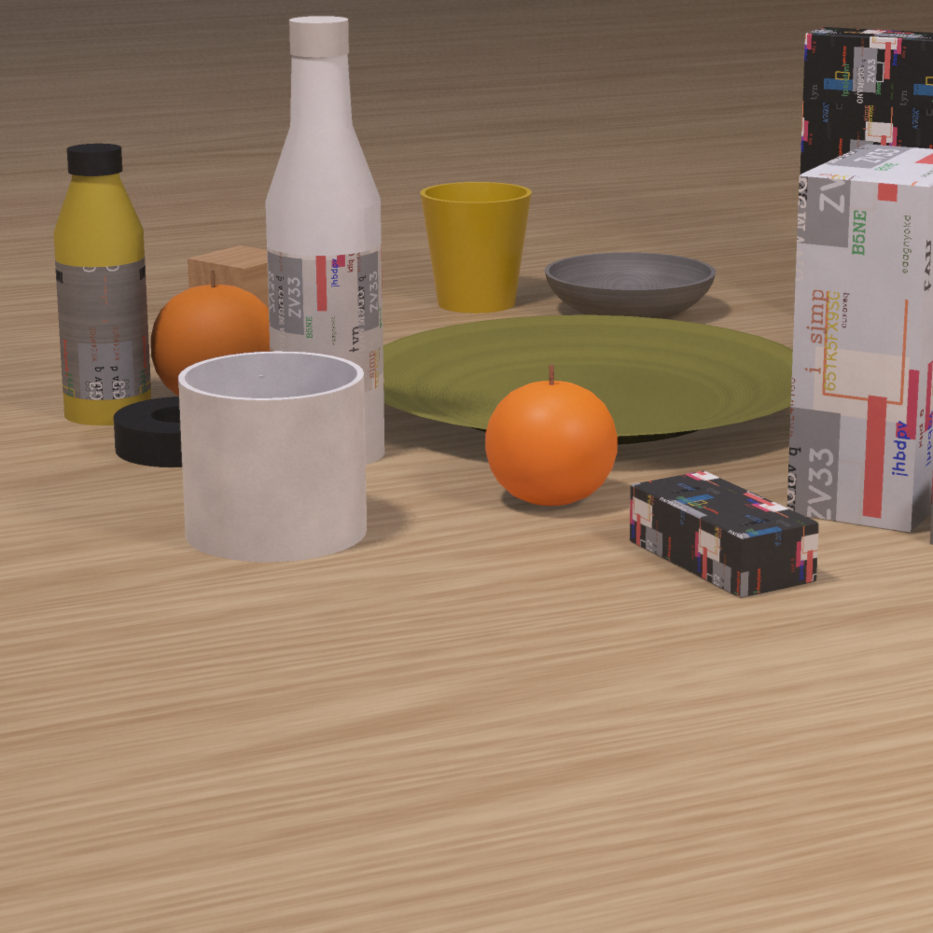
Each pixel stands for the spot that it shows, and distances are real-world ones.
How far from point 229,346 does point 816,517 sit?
0.357 meters

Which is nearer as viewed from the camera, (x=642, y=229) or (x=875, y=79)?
(x=875, y=79)

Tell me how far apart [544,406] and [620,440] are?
4.95 inches

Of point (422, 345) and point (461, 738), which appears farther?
point (422, 345)

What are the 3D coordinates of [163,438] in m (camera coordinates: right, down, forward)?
(-0.160, -0.014, 1.241)

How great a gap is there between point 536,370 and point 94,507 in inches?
13.11

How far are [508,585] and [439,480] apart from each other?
16.1cm

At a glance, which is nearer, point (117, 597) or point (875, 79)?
point (117, 597)

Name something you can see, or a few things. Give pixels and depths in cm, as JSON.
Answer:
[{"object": "cup", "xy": [476, 243], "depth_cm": 154.7}]

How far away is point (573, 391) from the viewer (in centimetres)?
116.4

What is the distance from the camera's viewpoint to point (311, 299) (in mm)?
1213

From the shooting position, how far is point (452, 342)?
143.0cm

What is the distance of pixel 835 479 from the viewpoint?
3.766 ft

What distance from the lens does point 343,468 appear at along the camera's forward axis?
1.108 m

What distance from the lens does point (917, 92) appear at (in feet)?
4.839

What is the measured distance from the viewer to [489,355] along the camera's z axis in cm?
142.5

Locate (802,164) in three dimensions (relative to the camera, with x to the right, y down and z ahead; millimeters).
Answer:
(217, -195, 1521)

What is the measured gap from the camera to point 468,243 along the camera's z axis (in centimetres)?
154.8
